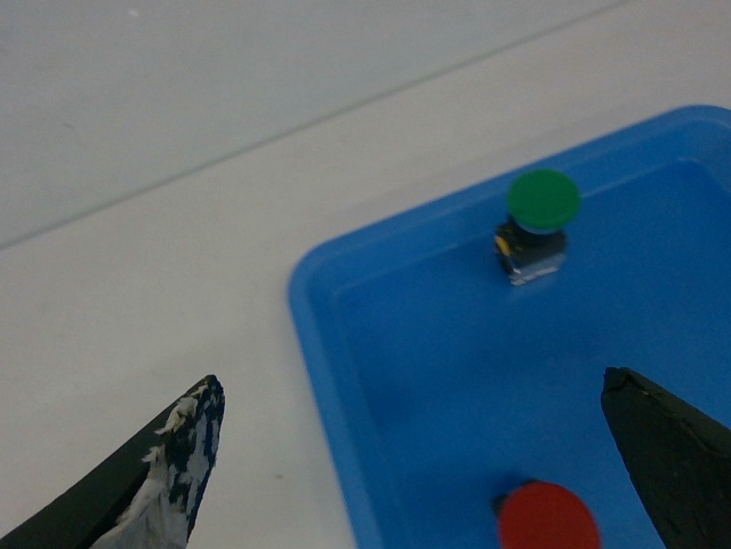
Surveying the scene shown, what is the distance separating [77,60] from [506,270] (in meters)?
0.343

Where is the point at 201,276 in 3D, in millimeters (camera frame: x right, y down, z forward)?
(-133, -8, 350)

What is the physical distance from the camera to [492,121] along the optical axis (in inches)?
14.74

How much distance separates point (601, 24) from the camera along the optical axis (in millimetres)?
405

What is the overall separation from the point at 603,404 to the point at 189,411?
8.9 centimetres

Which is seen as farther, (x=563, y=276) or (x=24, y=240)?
(x=24, y=240)

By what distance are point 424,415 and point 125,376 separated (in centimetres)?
21.0

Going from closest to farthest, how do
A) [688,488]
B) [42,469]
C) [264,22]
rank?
1. [688,488]
2. [42,469]
3. [264,22]

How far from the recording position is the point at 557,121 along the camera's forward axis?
364mm

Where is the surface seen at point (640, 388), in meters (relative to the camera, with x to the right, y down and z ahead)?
(0.052, 0.020, 0.092)

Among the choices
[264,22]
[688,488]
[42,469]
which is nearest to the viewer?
[688,488]

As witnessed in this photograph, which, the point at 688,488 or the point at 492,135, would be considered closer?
the point at 688,488

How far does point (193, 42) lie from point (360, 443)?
1.046ft

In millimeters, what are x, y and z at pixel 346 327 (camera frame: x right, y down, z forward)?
(-20, 27, 311)

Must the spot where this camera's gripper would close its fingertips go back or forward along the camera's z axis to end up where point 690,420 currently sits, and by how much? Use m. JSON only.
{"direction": "back", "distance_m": 0.020}

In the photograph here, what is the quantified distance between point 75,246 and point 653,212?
1.465 feet

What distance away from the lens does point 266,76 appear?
388 millimetres

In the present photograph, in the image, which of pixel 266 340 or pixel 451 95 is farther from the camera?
pixel 451 95

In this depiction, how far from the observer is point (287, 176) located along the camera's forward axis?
38.3cm

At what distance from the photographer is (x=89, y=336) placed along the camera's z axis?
1.123 ft

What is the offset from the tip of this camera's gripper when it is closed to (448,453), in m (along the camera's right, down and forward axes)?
(0.033, 0.074, 0.168)

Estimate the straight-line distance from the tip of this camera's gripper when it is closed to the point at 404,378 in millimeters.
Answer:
194

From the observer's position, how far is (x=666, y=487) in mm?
86

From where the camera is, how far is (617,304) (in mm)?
292

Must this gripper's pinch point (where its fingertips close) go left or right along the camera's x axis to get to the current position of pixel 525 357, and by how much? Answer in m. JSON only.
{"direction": "right", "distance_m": 0.084}

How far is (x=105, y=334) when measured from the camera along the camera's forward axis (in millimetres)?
341

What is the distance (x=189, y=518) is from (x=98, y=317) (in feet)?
1.041
